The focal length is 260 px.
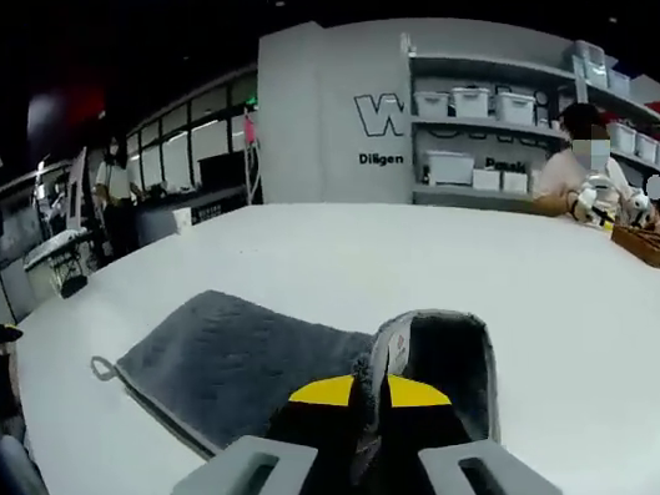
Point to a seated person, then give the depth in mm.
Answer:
(573, 171), 766 mm

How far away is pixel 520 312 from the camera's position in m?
0.29

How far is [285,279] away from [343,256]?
143mm

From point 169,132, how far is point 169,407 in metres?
5.58

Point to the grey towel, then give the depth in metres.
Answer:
(242,364), 0.223 metres

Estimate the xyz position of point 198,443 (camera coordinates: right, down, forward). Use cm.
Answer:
(-11.0, 15.0, 14.6)

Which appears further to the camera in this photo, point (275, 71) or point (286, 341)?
point (275, 71)

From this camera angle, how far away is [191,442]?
0.15 metres

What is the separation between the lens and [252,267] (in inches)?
20.56

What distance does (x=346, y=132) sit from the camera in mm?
2598

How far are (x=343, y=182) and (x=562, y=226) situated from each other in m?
2.30

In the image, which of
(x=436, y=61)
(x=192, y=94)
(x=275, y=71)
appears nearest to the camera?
(x=436, y=61)

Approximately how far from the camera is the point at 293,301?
384 millimetres

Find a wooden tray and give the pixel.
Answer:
(654, 246)

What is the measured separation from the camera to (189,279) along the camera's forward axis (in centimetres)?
48.1

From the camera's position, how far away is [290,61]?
2398 millimetres

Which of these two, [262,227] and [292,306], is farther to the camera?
[262,227]

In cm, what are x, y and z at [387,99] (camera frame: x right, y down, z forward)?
(54.3, -152.8, 234.9)

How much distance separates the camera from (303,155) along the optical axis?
2745mm

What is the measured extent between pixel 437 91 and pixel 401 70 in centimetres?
44.1
